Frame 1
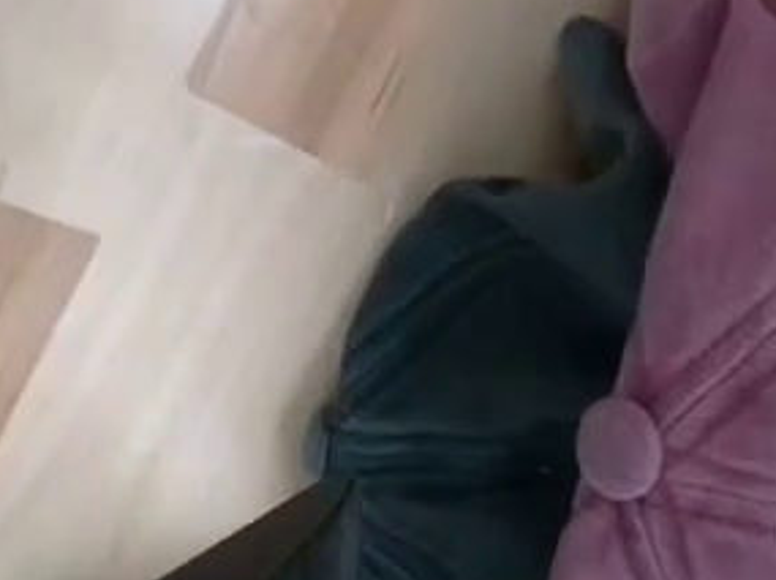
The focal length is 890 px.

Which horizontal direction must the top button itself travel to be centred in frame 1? left
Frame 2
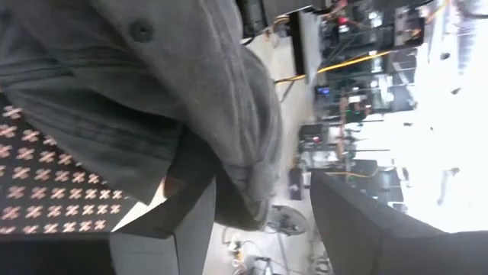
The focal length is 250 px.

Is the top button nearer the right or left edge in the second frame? left
